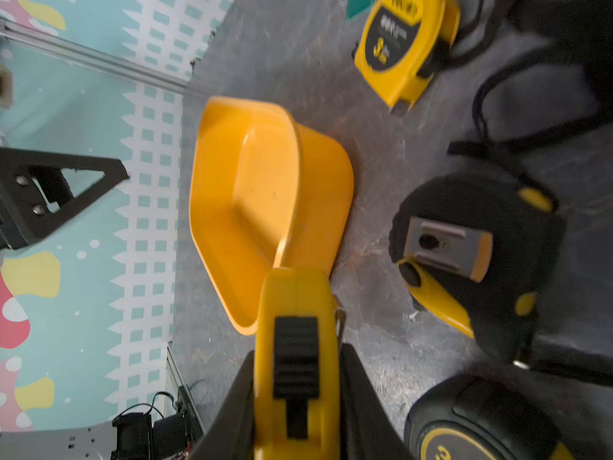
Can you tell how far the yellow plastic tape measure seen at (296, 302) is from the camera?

7.4 centimetres

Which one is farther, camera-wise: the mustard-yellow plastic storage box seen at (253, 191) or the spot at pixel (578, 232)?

the mustard-yellow plastic storage box seen at (253, 191)

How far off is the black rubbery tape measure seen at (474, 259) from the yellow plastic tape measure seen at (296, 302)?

7.6 centimetres

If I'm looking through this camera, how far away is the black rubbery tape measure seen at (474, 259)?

10.4 centimetres

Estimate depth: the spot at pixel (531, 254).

9.3 centimetres

